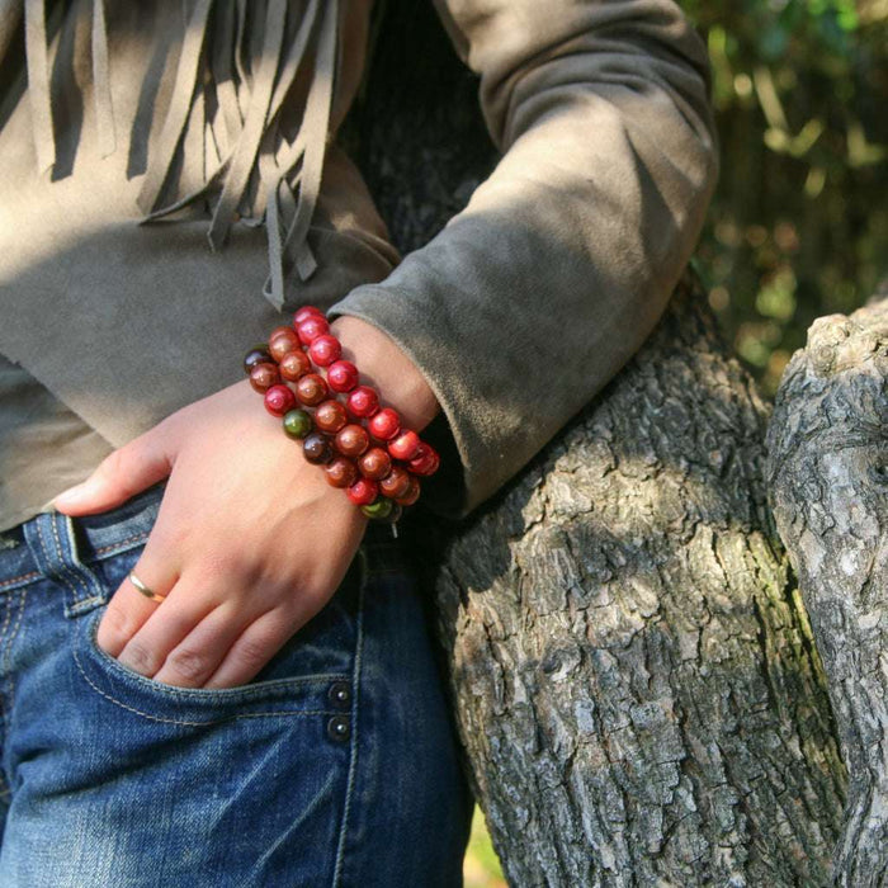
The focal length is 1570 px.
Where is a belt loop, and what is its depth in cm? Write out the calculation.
Position in the image: (64, 561)
Edge pixels: (37, 515), (90, 608)
Span in pixels = √((90 − 37)² + (608 − 515)²) = 107 px
Physical span ≈ 3.7 cm
Depth = focal length × physical span / span in pixels = 1570 × 3.7 / 107 = 54.3 cm
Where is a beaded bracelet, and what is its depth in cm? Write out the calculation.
Position in the image: (325, 417)
Edge pixels: (272, 331), (411, 504)
Span in pixels = √((411 − 272)² + (504 − 331)²) = 222 px
Physical span ≈ 7.4 cm
Depth = focal length × physical span / span in pixels = 1570 × 7.4 / 222 = 52.3 cm
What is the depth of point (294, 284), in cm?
57.5
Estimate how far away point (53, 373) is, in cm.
54.9
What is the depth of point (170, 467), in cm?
53.5
